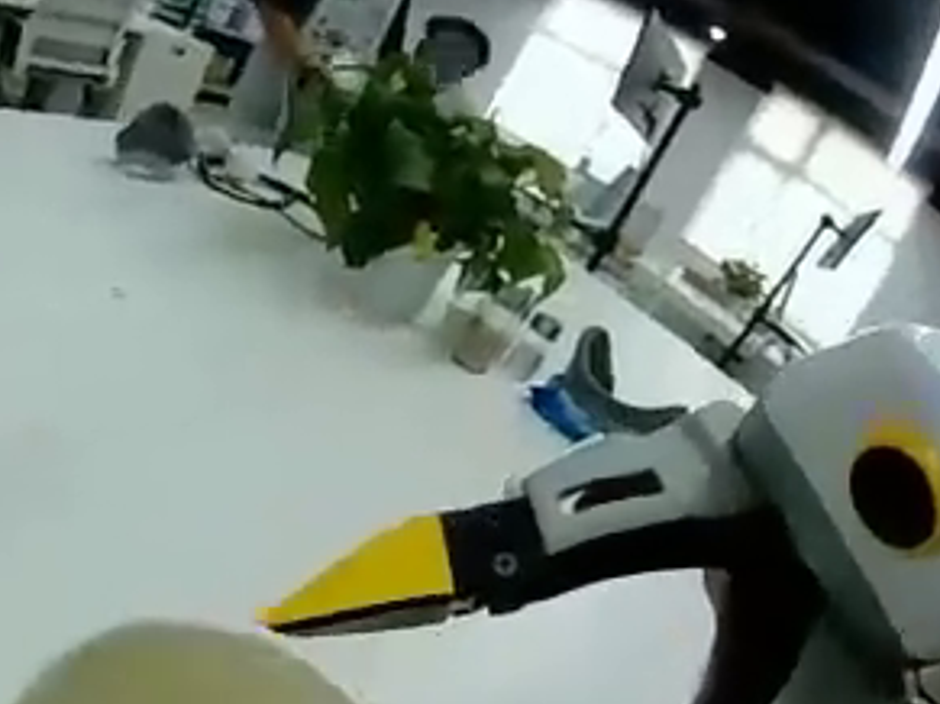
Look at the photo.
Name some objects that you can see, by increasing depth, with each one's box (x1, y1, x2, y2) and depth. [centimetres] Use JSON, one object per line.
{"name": "green potted plant", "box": [294, 55, 569, 316], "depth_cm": 71.6}
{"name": "blue and gray object", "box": [530, 326, 685, 442], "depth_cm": 83.0}
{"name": "black monitor", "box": [614, 13, 688, 142], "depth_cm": 191.3}
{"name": "green potted plant", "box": [695, 258, 769, 307], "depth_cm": 387.4}

